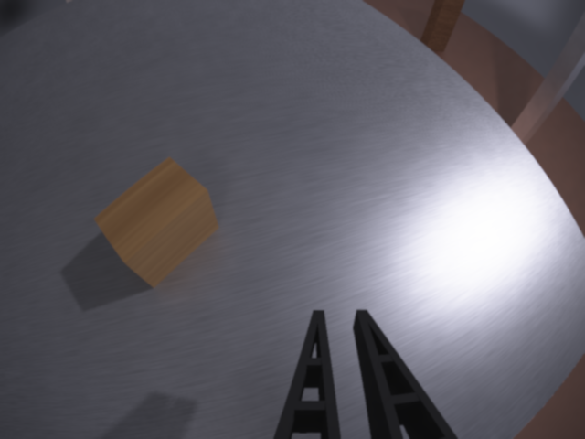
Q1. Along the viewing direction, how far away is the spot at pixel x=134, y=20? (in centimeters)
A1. 33.7 cm.

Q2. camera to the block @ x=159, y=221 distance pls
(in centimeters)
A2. 12.5 cm.

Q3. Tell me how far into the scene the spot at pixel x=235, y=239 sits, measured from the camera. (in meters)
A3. 0.166 m.

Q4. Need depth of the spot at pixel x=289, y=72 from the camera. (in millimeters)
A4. 257 mm.

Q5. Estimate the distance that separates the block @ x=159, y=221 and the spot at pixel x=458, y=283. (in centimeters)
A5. 17.8 cm.

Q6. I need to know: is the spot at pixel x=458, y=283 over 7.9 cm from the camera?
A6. Yes.

